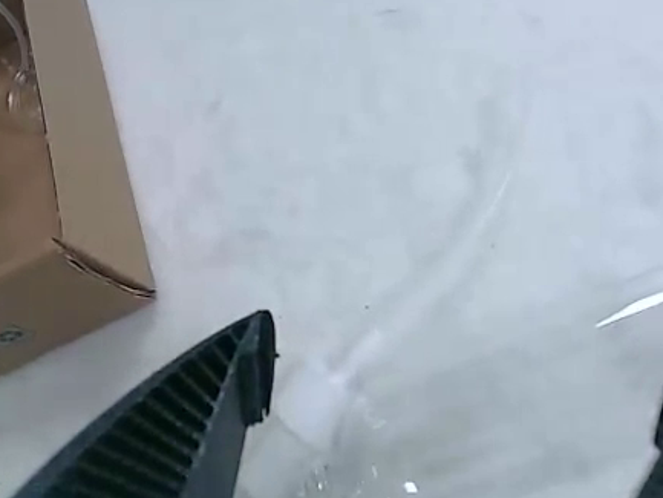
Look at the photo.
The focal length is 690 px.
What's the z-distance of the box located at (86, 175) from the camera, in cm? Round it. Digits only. 22
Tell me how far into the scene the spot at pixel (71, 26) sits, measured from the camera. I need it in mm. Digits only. 268
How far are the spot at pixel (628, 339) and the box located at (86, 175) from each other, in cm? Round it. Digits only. 17
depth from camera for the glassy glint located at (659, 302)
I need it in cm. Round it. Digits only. 19
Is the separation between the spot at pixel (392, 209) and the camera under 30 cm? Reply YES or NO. YES.
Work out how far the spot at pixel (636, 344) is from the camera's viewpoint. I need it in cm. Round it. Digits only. 19
